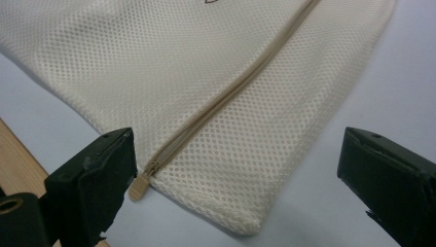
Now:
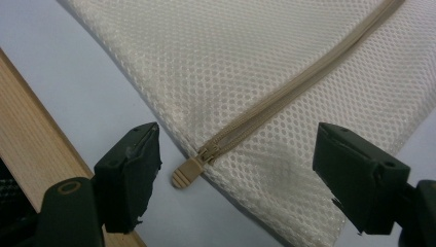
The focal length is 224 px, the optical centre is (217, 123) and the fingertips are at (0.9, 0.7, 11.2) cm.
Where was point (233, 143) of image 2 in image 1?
[170, 157]
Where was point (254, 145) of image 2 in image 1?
[186, 156]
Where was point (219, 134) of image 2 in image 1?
[156, 153]
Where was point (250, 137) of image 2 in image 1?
[182, 150]
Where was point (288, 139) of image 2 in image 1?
[212, 145]
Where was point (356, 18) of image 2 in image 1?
[266, 40]
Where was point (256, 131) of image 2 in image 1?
[187, 144]
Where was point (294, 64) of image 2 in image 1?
[215, 88]
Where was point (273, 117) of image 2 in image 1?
[199, 131]
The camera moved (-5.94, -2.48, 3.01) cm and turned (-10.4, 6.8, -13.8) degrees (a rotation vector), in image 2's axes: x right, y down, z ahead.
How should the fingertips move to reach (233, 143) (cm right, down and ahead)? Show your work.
In image 1: (170, 157)
Lens distortion: small
With the camera's turn undone = (170, 157) rotated by (10.4, -6.8, 13.8) degrees = (140, 101)
Parallax in x = 140 − 233 = -93 px
Pixels from centre = 140 − 217 = -77 px
Depth = (focal length × move right − pixels from centre × move ahead) ÷ parallax = (224 × (-5.94) − (-77) × 3.01) ÷ (-93) = (-1330.56 − (-231.77)) ÷ (-93) = -1098.79 ÷ (-93) = 11.8 cm
Right of the camera = (x − centre x) × depth ÷ focal length = (233 − 217) × 11.8 ÷ 224 = 0.8 cm
Down from the camera = (y − centre y) × depth ÷ focal length = (143 − 123) × 11.8 ÷ 224 = 1.1 cm
From the fingertips = (right, down, depth) − fingertips = (0.8, 1.1, 11.8) − (0.9, 0.7, 11.2) = (-0.1, 0.4, 0.6) cm
Would the fingertips close on that exact spot? yes
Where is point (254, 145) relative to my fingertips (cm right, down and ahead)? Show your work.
In image 1: (186, 156)
Lens distortion: small
With the camera's turn undone = (186, 156) rotated by (10.4, -6.8, 13.8) degrees = (157, 104)
Parallax in x = 157 − 254 = -97 px
Pixels from centre = 157 − 217 = -60 px
Depth = (focal length × move right − pixels from centre × move ahead) ÷ parallax = (224 × (-5.94) − (-60) × 3.01) ÷ (-97) = (-1330.56 − (-180.6)) ÷ (-97) = -1149.96 ÷ (-97) = 11.9 cm
Right of the camera = (x − centre x) × depth ÷ focal length = (254 − 217) × 11.9 ÷ 224 = 2.0 cm
Down from the camera = (y − centre y) × depth ÷ focal length = (145 − 123) × 11.9 ÷ 224 = 1.2 cm
From the fingertips = (right, down, depth) − fingertips = (2.0, 1.2, 11.9) − (0.9, 0.7, 11.2) = (1.1, 0.5, 0.7) cm
Would the fingertips close on that exact spot? yes
